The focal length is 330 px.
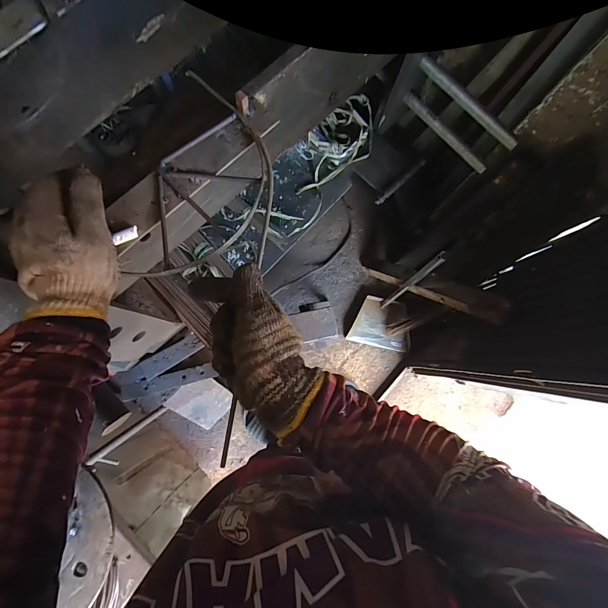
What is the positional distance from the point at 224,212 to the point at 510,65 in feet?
2.637

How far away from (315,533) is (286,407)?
10.0 cm

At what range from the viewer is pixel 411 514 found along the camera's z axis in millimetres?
276

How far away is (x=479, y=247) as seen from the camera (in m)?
0.955

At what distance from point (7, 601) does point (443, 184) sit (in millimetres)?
1359

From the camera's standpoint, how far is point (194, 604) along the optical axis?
0.221 meters

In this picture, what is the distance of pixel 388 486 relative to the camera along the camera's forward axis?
284mm

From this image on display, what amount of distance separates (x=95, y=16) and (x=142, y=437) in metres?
1.101

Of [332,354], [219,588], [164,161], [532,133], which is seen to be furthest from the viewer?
[332,354]

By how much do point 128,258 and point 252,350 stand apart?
289 mm

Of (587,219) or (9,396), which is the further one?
(587,219)

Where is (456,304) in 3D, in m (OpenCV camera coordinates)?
(0.416, 0.001, 0.888)

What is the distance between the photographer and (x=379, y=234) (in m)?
1.337

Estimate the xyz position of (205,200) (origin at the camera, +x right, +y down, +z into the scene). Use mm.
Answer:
(-148, -155, 492)

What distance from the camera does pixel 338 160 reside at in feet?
3.150

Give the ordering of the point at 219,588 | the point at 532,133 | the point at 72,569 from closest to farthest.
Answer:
1. the point at 219,588
2. the point at 72,569
3. the point at 532,133

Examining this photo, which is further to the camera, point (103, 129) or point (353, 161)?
point (103, 129)

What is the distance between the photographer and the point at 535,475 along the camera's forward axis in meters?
1.055

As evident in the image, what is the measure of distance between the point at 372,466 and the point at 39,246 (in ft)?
1.161

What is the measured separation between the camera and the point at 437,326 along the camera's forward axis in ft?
3.864

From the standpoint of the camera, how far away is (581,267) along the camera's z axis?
0.715 metres

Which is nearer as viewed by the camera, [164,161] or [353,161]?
[164,161]

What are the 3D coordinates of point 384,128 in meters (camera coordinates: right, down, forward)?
(0.203, -0.440, 0.821)
